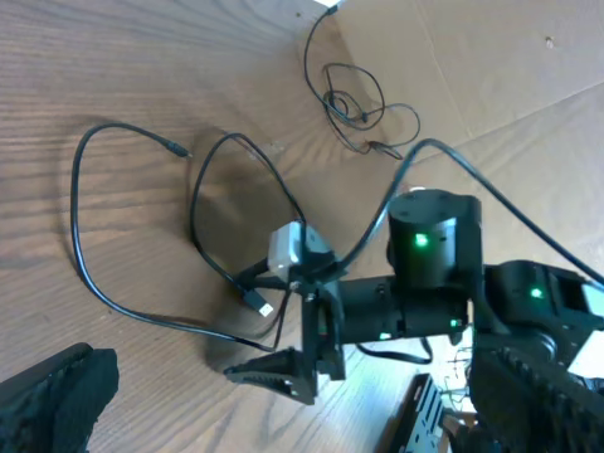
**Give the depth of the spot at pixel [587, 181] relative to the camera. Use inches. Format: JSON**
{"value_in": 31.7}

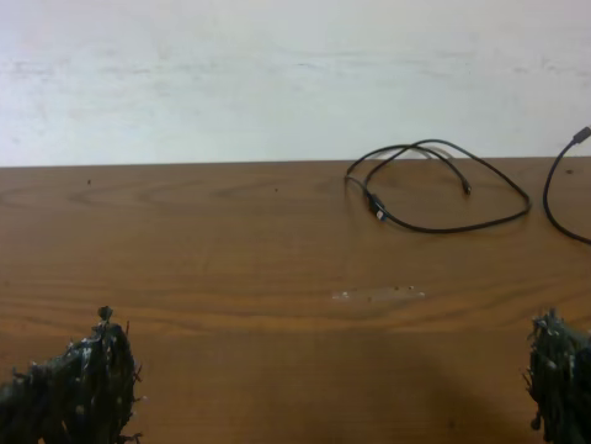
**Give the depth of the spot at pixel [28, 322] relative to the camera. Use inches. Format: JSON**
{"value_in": 14.0}

